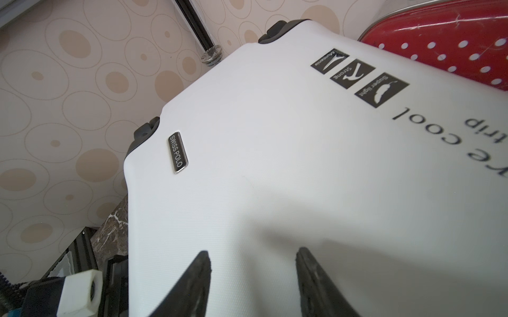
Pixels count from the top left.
sideways and vertical correction to aim the gripper at the small black oblong badge?
1) right 8 cm, up 0 cm 2) left 8 cm, up 0 cm
2
What's the forward offset of the small black oblong badge from the fingertips along the tool axis?
1) 19 cm 2) 11 cm 3) 35 cm
2
